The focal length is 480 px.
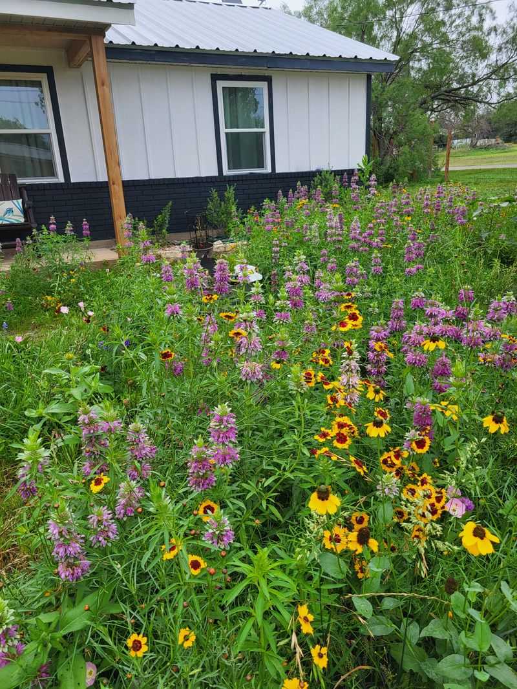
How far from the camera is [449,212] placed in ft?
15.8

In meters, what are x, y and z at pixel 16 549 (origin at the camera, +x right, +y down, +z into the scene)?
(-0.97, 0.82, 1.91)

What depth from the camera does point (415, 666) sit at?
125 centimetres

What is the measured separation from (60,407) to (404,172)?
58.3ft

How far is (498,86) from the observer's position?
2367 cm

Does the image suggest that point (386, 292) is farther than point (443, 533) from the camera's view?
Yes

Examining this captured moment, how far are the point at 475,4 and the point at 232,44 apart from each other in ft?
71.4

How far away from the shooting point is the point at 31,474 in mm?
1389

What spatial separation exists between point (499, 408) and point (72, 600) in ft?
5.80

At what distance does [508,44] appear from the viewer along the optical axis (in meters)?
23.8

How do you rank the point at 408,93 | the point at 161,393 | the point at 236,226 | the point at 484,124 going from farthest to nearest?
the point at 484,124 → the point at 408,93 → the point at 236,226 → the point at 161,393

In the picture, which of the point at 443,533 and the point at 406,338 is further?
the point at 406,338

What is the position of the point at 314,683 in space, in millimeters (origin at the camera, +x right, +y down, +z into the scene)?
(154, 934, 1315)

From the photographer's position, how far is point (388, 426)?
1.55 metres

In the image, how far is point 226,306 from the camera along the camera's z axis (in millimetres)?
2594

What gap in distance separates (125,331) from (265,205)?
3.65 metres

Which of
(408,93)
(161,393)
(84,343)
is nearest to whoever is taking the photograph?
(161,393)

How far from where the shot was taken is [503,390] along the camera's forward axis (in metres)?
2.11

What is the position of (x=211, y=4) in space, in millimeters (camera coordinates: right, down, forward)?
(-1131, -8205, 11531)

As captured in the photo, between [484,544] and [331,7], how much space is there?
29.9 metres

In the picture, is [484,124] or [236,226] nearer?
[236,226]

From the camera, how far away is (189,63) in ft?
24.8

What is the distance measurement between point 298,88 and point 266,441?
8.95 meters
